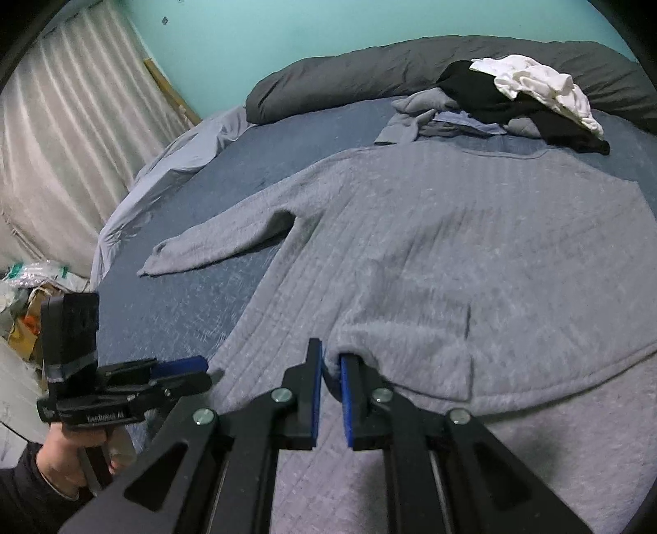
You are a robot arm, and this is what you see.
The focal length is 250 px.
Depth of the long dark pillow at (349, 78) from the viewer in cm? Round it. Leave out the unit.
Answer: 63
